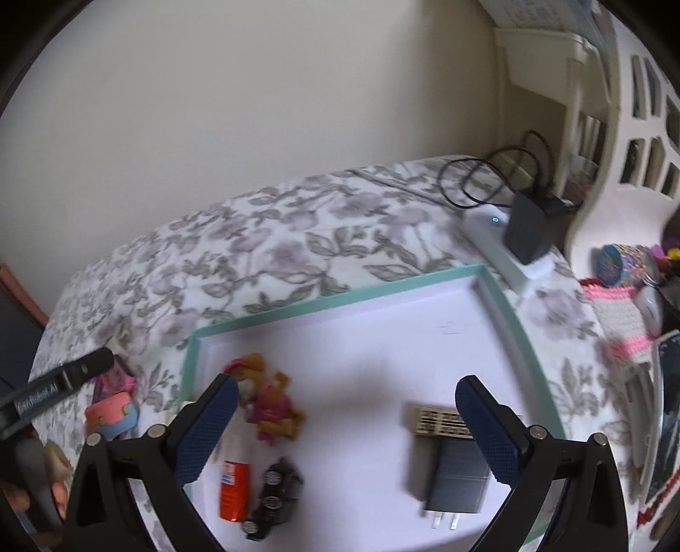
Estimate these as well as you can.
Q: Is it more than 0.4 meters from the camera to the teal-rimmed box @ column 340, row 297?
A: No
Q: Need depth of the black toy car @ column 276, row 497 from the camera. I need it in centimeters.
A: 13.0
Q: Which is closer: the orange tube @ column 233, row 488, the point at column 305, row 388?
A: orange tube @ column 233, row 488
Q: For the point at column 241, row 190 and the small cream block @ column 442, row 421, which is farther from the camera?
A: point at column 241, row 190
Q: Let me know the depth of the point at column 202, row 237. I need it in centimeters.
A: 38.7
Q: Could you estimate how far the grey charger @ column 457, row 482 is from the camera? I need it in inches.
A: 4.7
